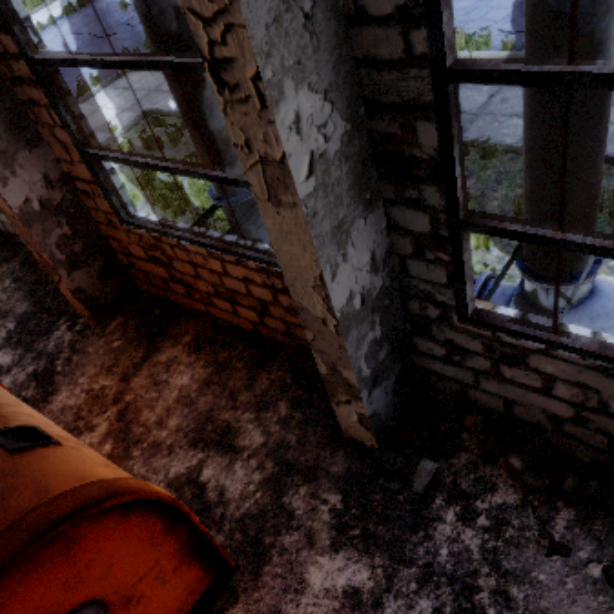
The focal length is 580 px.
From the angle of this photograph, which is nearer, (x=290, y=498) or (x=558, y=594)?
(x=558, y=594)

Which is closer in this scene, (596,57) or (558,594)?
(596,57)

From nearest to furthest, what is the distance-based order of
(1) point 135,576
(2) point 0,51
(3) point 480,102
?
1. (1) point 135,576
2. (2) point 0,51
3. (3) point 480,102

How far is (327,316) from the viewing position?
14.1ft

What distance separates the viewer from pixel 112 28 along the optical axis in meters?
20.5

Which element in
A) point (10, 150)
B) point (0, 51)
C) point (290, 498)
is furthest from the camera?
point (10, 150)

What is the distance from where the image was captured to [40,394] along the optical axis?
7527mm

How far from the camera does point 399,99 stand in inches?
142

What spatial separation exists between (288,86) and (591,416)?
135 inches

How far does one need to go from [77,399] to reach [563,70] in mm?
6450

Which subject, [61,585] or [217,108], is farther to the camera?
[217,108]

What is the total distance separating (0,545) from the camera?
3.35 m

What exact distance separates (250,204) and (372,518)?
4135mm

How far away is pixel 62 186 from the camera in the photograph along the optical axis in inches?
283

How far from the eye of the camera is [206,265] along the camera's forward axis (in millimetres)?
6678

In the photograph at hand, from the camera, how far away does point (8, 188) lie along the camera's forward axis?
665 cm

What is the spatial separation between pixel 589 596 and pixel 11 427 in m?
4.53

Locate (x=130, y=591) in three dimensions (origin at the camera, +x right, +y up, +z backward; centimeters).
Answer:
(-132, -212, -426)

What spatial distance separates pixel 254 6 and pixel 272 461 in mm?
4249

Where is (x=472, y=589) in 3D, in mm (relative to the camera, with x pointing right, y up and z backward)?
(1278, -2199, -4516)

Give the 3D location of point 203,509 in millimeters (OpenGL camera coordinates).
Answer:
(-1040, -2016, -5724)

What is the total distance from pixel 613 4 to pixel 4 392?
5.71 m

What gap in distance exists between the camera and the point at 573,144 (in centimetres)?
428
